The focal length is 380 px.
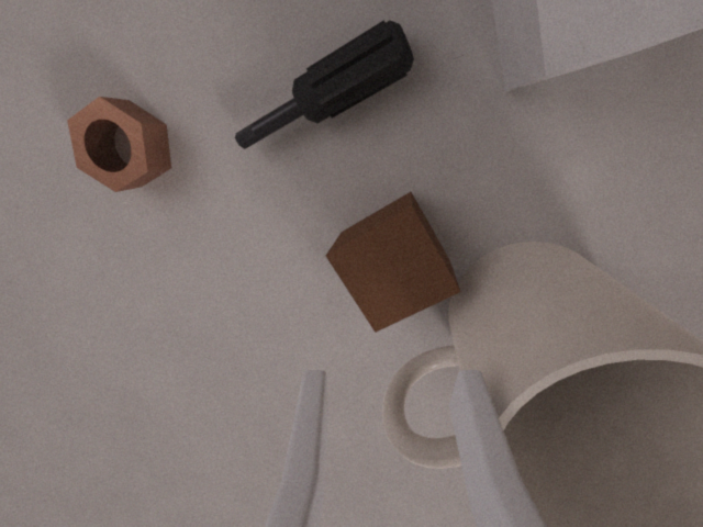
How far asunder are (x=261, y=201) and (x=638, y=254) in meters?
0.191

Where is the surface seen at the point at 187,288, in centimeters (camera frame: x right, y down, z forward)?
(-9.9, 1.5, 22.6)

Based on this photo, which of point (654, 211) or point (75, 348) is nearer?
point (654, 211)

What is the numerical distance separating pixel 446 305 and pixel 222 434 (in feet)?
0.586

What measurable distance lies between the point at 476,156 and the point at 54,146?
226mm

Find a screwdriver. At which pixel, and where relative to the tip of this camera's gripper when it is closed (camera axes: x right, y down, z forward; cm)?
[339,80], offset (-1.7, -11.6, 4.1)

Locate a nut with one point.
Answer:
(103,150)

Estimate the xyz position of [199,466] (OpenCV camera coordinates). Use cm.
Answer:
(-11.1, 14.7, 27.3)

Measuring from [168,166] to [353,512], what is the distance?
0.257 m

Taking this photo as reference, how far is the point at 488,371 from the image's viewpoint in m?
0.125

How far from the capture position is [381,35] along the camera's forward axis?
0.150m

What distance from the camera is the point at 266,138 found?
191mm

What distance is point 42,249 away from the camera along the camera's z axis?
0.759ft

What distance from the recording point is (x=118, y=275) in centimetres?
23.0

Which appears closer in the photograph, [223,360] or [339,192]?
[339,192]

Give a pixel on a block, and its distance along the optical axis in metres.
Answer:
(393, 264), 0.158 metres

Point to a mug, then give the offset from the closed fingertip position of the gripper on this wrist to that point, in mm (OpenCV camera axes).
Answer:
(587, 419), offset (94, 32, 54)

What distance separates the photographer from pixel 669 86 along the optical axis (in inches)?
6.29

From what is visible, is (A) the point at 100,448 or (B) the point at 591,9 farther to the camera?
(A) the point at 100,448

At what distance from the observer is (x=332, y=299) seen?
0.215m

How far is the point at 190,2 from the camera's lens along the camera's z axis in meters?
0.175
